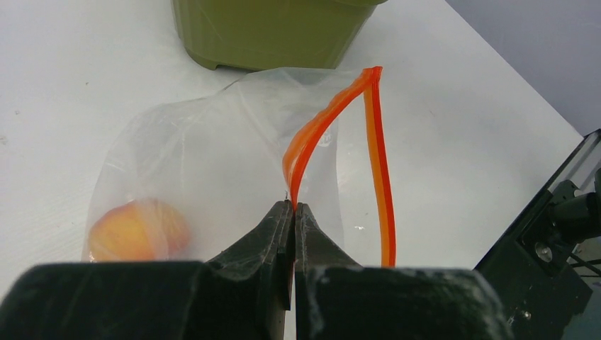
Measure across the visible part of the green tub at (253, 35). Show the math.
Physical span ≈ 22.8 cm
Edges: (179, 35), (356, 35)
Span in pixels = 356 − 179 = 177 px
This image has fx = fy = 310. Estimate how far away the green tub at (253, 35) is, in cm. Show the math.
Depth = focal length × physical span ÷ span in pixels = 310 × 22.8 ÷ 177 = 39.9 cm
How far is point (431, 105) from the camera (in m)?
0.534
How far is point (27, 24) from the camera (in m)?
0.386
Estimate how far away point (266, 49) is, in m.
0.392
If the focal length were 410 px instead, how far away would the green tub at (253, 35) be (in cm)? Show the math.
Depth = focal length × physical span ÷ span in pixels = 410 × 22.8 ÷ 177 = 52.8 cm
